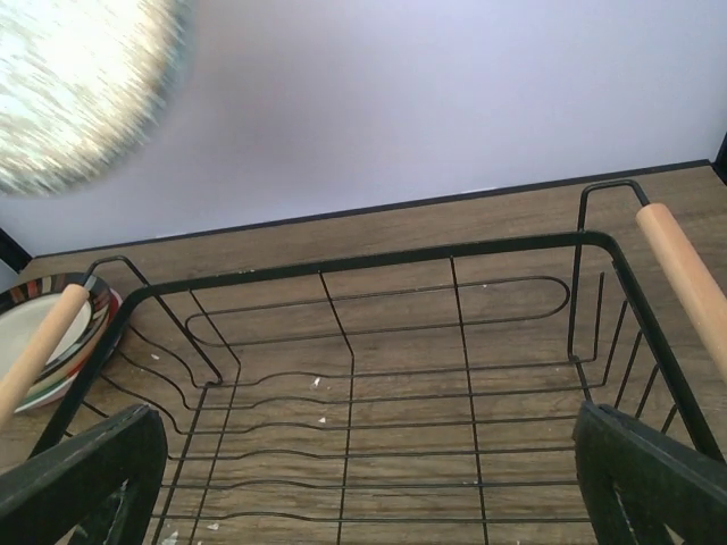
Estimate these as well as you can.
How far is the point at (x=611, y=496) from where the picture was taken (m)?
0.081
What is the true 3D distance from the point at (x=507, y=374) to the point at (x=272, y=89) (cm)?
44.7
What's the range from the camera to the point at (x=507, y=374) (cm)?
44.0
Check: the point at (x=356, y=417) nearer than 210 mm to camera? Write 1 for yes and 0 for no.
0
